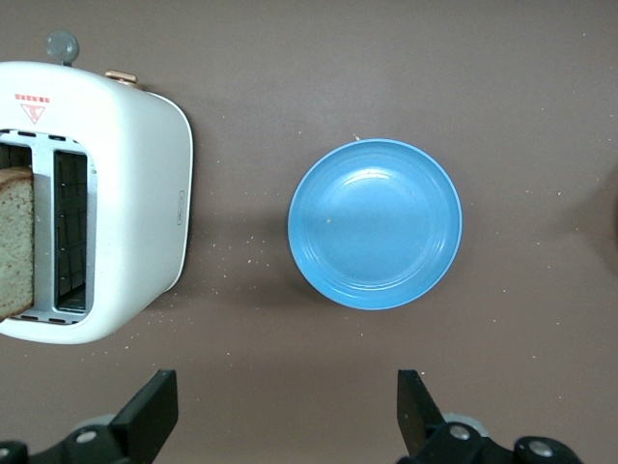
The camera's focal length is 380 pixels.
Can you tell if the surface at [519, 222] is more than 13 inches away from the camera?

Yes.

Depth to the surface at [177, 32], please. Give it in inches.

16.0 inches.

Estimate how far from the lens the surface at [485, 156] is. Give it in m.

0.437 metres.

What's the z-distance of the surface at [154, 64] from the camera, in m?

0.413 metres.

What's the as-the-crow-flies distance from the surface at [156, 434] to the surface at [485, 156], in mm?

433 millimetres.

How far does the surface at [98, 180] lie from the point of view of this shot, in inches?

11.0 inches.

